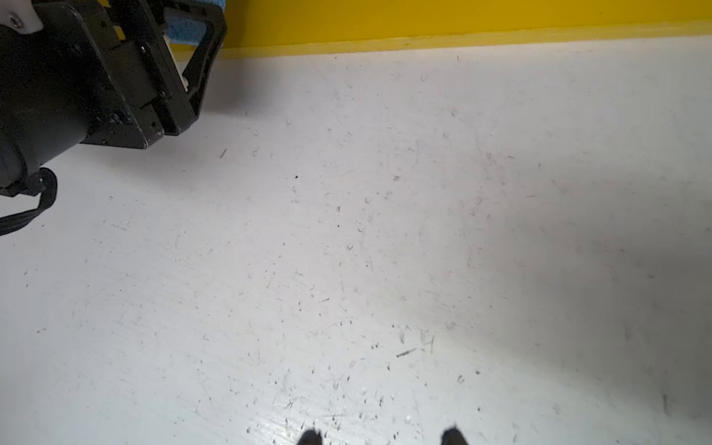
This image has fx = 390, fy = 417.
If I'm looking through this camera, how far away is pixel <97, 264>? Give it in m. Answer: About 0.323 m.
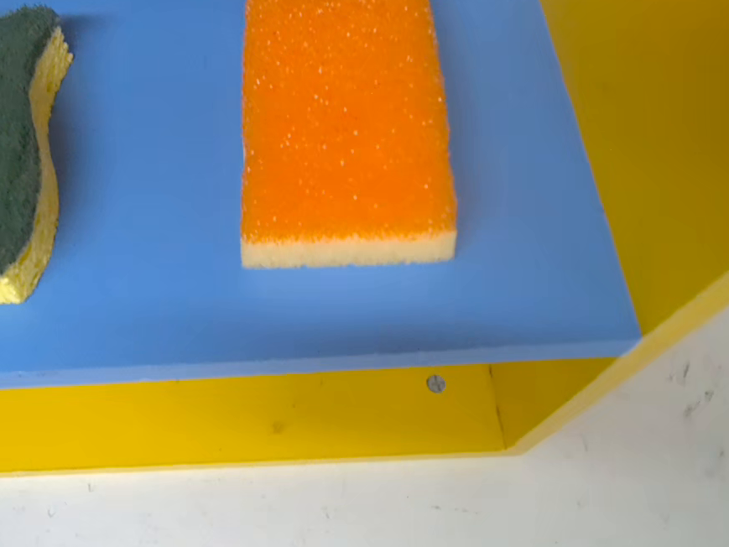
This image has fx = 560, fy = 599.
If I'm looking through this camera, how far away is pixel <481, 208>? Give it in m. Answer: About 0.207 m.
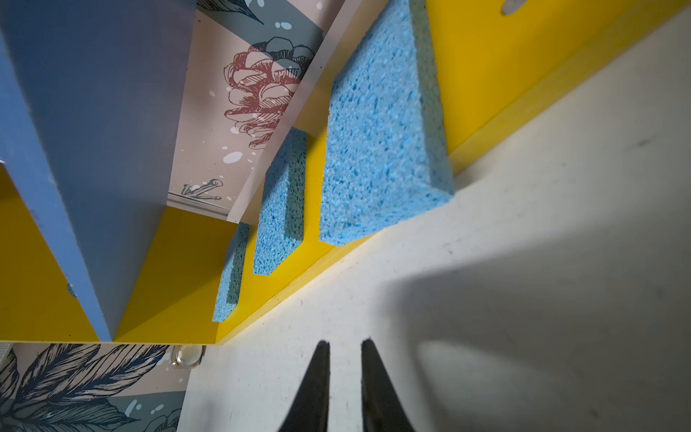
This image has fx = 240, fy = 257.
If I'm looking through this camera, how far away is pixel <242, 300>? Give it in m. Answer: About 0.297 m.
